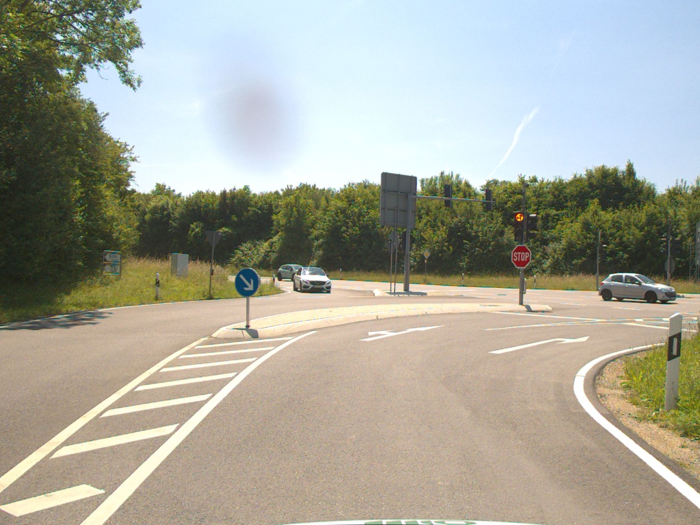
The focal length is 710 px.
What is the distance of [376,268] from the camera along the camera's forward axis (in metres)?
78.4

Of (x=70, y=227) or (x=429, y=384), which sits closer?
(x=429, y=384)

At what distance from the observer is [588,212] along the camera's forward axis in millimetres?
69740

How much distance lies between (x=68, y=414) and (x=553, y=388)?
5453mm

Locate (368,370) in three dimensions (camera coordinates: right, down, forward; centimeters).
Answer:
(26, 145, 999)

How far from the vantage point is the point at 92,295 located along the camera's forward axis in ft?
86.4

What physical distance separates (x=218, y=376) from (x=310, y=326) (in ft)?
24.9

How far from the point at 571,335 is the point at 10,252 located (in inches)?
671

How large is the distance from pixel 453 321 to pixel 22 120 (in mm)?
16037

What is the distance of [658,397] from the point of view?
795cm

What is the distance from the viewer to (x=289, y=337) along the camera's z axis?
1454 centimetres

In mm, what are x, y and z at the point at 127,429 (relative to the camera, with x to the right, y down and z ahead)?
(-1960, 1408, 6355)

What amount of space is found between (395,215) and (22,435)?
36.0 meters

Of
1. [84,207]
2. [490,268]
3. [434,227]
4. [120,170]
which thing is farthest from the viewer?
[434,227]

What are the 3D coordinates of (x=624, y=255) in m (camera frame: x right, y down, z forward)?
(26.02, -0.66, 65.72)

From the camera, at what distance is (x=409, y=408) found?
7.28 m

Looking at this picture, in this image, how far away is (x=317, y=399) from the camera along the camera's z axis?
25.5ft

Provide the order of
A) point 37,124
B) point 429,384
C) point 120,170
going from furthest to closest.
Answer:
point 120,170
point 37,124
point 429,384

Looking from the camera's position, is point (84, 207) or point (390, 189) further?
point (390, 189)

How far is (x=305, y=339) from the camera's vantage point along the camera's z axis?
14.1 meters

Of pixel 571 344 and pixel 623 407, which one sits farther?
pixel 571 344

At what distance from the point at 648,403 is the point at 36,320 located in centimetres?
1445

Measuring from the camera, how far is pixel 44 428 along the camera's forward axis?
645 cm
